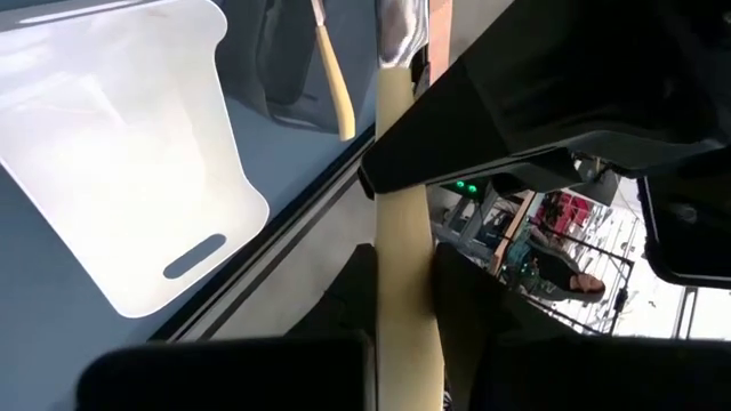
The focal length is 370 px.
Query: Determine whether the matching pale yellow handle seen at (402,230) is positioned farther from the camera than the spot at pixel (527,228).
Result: no
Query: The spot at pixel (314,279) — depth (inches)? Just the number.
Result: 91.1
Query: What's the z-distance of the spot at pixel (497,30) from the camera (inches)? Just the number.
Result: 3.9
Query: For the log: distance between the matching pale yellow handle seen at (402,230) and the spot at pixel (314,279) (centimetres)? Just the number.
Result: 228.1
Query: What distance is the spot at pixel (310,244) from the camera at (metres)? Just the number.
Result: 2.117
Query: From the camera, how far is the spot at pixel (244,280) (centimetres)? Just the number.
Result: 45.0
